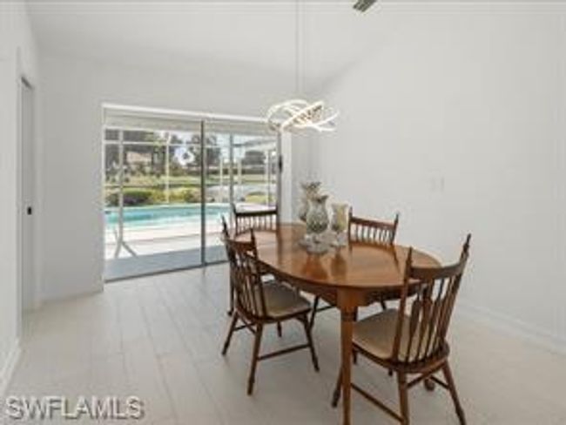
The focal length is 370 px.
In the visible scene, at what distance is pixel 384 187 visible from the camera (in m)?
4.24

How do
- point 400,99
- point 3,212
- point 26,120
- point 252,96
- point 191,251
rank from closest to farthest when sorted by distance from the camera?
point 3,212
point 26,120
point 400,99
point 252,96
point 191,251

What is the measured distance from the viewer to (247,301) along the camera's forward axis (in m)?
2.34

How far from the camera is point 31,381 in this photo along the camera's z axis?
7.39ft

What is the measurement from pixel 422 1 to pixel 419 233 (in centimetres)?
225

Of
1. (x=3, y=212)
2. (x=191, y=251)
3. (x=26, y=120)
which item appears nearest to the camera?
(x=3, y=212)

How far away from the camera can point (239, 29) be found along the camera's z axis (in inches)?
142

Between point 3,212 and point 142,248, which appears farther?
point 142,248

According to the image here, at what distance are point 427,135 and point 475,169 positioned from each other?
2.06 ft

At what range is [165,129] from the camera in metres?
4.71

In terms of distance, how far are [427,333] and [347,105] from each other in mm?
3558

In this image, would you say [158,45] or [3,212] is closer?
[3,212]

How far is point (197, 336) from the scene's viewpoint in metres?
2.90

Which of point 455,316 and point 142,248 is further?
point 142,248

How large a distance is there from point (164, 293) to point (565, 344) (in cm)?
350

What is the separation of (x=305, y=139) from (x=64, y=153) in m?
3.07

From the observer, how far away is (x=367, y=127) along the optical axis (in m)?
4.44

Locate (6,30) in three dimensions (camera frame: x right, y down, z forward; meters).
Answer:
(-1.68, -1.10, 2.26)

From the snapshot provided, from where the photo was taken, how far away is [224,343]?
109 inches

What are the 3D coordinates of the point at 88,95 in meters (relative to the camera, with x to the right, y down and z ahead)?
(-1.95, -1.17, 3.72)

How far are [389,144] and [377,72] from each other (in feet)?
2.77

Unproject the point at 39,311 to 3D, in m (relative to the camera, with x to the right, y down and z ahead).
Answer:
(-2.21, 0.90, 3.37)

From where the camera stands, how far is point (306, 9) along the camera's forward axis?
347 centimetres
